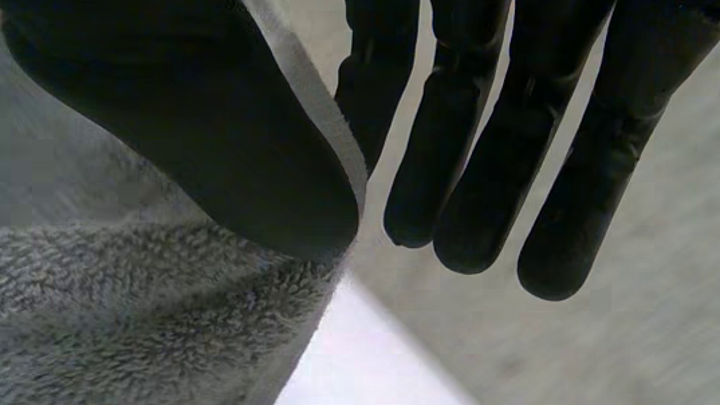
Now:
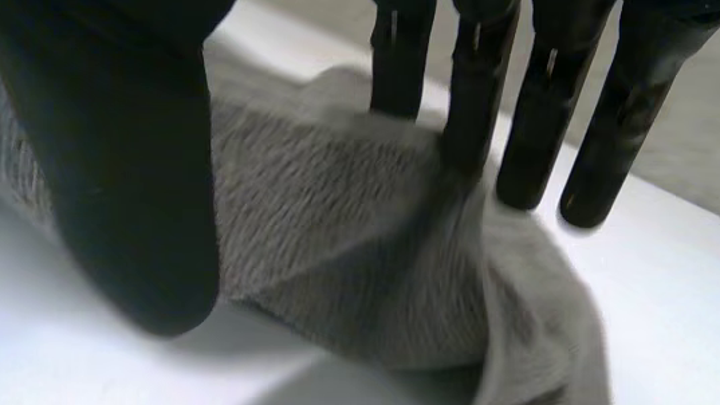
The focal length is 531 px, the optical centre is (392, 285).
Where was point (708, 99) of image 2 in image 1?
[555, 376]
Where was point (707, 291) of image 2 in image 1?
out of view
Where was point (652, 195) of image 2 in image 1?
out of view
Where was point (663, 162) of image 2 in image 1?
out of view
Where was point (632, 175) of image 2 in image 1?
out of view
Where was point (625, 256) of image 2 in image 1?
out of view
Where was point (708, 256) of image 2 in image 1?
out of view
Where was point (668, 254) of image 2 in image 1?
out of view
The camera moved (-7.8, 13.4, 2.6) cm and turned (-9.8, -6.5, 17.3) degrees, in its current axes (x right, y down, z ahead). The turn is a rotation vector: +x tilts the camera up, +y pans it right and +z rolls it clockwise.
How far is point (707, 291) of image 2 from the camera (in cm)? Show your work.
In image 1: out of view, so can't triangulate
Depth ≈ 48.1 cm
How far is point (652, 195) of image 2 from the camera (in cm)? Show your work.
In image 1: out of view, so can't triangulate
Depth ≈ 60.6 cm
